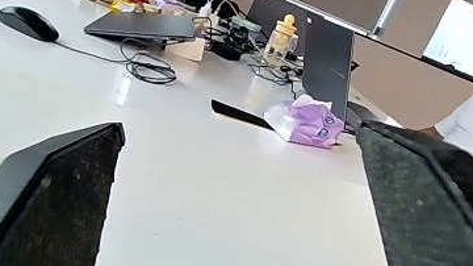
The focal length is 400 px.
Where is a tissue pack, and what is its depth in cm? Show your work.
Pixel: (302, 123)
Endpoints: (270, 110), (342, 131)
Apparent span = √((342 − 270)² + (131 − 110)²) = 75 px
True span ≈ 14.1 cm
Depth = focal length × true span / apparent span = 400 × 14.1 / 75 = 75.2 cm
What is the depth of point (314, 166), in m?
0.658
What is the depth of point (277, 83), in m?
1.156
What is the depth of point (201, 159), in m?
0.509
